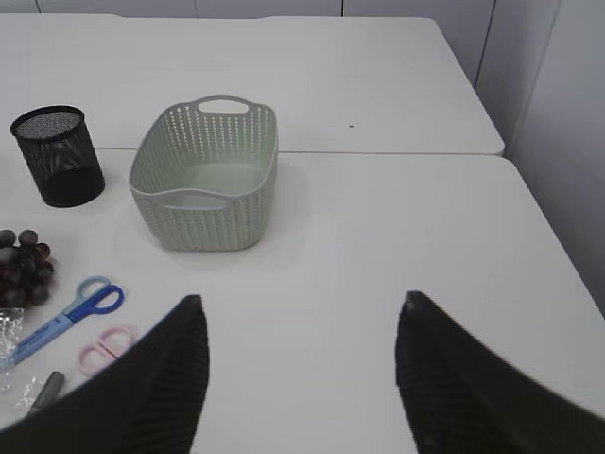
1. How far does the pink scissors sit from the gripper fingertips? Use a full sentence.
The gap between the jaw tips and the pink scissors is about 15.3 inches.
